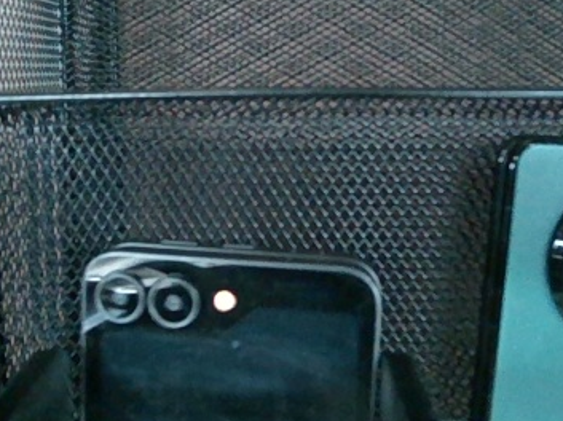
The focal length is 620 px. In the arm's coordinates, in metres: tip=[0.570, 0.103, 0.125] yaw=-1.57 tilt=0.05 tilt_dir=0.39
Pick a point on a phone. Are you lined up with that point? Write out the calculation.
Phone: pixel (228, 386)
Spot straight below the gripper: (226, 375)
Gap right in the image ≈ 0.002 m
Gap up in the image ≈ 0.001 m
Image right, in the arm's axes = (cos(yaw), sin(yaw)) = (cos(-1.57), sin(-1.57)) = (0.001, -1.000)
Image up, in the arm's axes = (-sin(yaw), cos(yaw)) = (1.000, 0.001)
Move = gap right × image right + gap up × image up = 0.002 × (0.001, -1.000) + 0.001 × (1.000, 0.001) = (0.001, -0.002) m
New position = tip + move = (0.570, 0.103) + (0.001, -0.002) = (0.571, 0.101) m
Distance to move = √(0.001² + (-0.002)²) = 0.002 m
Lined up (within 0.02 m)? 0.002 < 0.02, so yes
